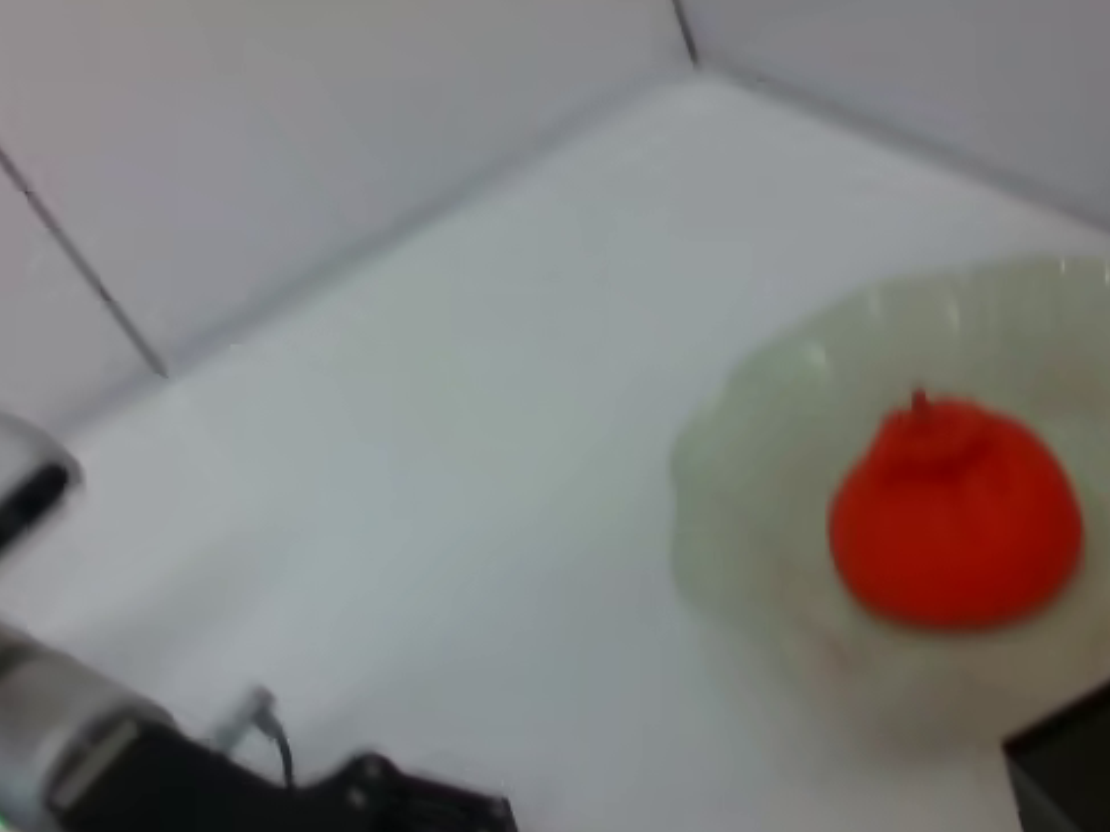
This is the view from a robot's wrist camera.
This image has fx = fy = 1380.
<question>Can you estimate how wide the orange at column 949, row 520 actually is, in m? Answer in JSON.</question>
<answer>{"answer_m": 0.08}</answer>
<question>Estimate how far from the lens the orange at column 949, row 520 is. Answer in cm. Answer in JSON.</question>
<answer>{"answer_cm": 47}</answer>
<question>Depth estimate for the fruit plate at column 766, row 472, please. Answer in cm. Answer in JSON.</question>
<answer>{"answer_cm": 55}</answer>
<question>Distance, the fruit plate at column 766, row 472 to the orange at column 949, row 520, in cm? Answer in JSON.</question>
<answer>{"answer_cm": 9}</answer>
